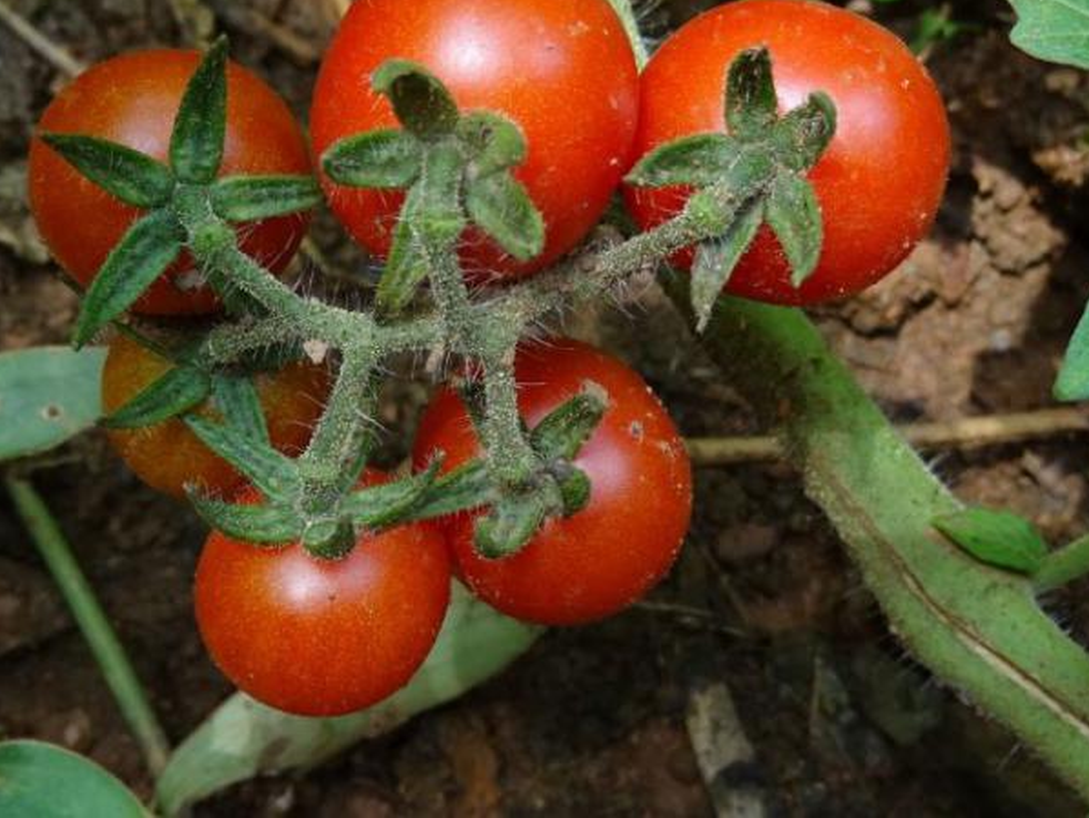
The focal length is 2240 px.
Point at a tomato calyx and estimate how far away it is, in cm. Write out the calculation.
Location: (175, 194)
Endpoints: (73, 343), (226, 40)
Size in pixels = sqrt((226 - 73)^2 + (343 - 40)^2) = 339 px
Real size ≈ 2.6 cm
Depth = focal length * real size / size in pixels = 2240 * 2.6 / 339 = 17.2 cm
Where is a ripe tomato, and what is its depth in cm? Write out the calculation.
Location: (492, 66)
Endpoints: (350, 11), (634, 157)
Size in pixels = sqrt((634 - 350)^2 + (157 - 11)^2) = 319 px
Real size ≈ 2.5 cm
Depth = focal length * real size / size in pixels = 2240 * 2.5 / 319 = 17.6 cm
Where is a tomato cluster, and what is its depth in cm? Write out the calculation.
Location: (569, 179)
Endpoints: (197, 572), (816, 4)
Size in pixels = sqrt((816 - 197)^2 + (572 - 4)^2) = 840 px
Real size ≈ 6.7 cm
Depth = focal length * real size / size in pixels = 2240 * 6.7 / 840 = 17.9 cm
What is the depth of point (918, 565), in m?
0.215
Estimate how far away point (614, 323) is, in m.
0.256
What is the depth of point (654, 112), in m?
0.179
